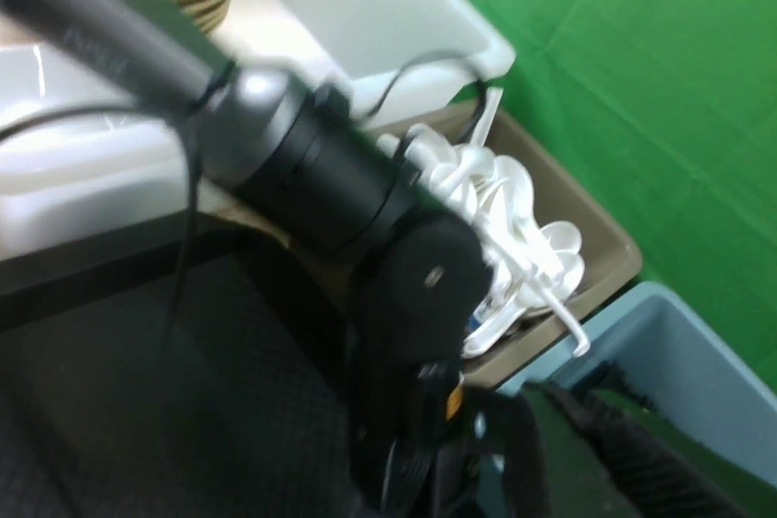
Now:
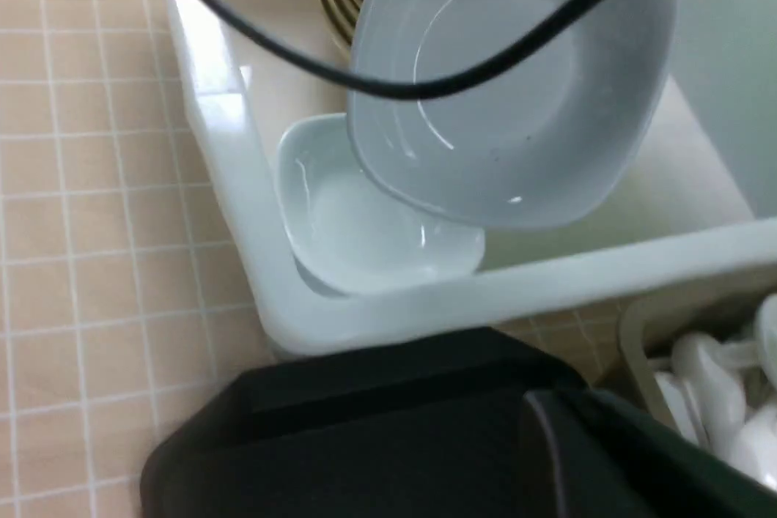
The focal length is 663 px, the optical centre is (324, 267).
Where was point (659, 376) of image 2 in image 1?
hidden
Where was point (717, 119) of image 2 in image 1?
[345, 48]
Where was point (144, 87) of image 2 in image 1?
out of view
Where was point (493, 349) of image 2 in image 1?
[200, 221]
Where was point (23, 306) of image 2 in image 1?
out of view
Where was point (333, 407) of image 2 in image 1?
[65, 288]
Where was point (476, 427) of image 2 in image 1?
[201, 288]
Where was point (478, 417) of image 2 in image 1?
[201, 280]
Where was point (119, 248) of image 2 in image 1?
out of view
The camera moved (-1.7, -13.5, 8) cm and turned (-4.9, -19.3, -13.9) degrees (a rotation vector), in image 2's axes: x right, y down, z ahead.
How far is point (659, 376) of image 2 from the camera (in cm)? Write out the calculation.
Match in image 1: hidden, so can't triangulate
Depth by eye ~ 41.9 cm
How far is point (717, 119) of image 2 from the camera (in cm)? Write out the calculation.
Match in image 1: (345, 48)
Lens distortion: small
Corrected for the turn = (345, 48) rotated by (4.9, 19.3, 13.9) degrees = (651, 3)
Parallax in y = 3 - 119 = -116 px
Pixels from centre = 3 - 267 = -264 px
Depth = (focal length * move down - pixels from centre * move ahead) / parallax = (663 * (-13.5) - (-264) * 8) / (-116) = (-8950.5 - (-2112)) / (-116) = -6838.5 / (-116) = 59.0 cm
